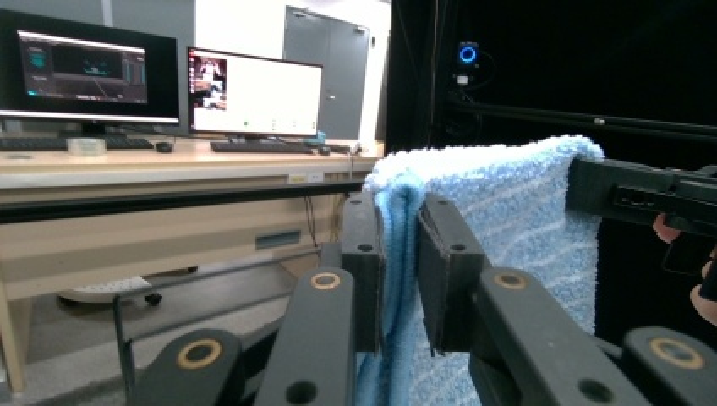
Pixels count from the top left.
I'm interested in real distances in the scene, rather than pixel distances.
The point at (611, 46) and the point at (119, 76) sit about 170 centimeters from each other.
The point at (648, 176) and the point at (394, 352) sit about 14 centimeters from each other.
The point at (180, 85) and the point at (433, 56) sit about 106 centimeters from each other.
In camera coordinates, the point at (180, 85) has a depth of 157 centimeters.
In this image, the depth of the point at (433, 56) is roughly 135 centimeters.
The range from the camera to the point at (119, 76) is 141 centimeters.
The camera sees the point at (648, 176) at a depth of 16 centimeters.
